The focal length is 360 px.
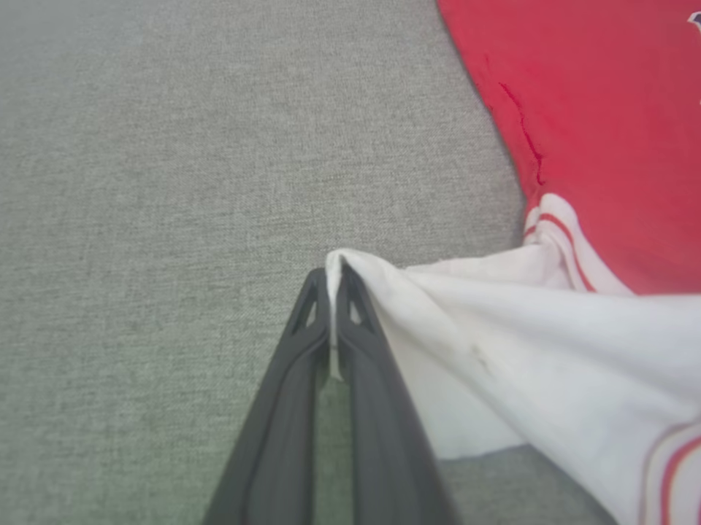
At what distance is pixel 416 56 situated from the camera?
0.573 ft

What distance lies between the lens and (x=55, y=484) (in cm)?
9.9

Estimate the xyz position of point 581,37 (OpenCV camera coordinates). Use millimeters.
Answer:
(121, -118, 178)

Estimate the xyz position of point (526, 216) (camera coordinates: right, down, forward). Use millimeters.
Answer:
(63, -17, 128)

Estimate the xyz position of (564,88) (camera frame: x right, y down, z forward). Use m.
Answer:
(0.099, -0.080, 0.159)

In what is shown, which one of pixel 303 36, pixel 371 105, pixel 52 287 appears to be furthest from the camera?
pixel 303 36

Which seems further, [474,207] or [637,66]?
[637,66]

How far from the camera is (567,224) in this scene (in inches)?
4.78

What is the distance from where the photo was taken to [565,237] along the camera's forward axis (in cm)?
11.9

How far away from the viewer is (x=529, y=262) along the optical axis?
115 mm

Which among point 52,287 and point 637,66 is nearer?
point 52,287

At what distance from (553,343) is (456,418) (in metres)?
0.036

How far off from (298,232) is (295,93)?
7.7 cm

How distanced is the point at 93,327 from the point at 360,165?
0.363 ft

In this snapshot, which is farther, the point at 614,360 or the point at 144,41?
the point at 144,41

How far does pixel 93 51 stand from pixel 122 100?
0.062 meters

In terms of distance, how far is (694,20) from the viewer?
186 millimetres

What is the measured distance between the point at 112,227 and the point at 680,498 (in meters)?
0.199

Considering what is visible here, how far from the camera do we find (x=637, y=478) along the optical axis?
94 mm

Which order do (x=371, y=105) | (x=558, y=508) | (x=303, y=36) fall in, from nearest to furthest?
(x=558, y=508) → (x=371, y=105) → (x=303, y=36)

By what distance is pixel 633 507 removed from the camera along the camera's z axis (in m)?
0.091

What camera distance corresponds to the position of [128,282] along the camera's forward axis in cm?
12.3

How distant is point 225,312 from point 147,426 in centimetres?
3.9
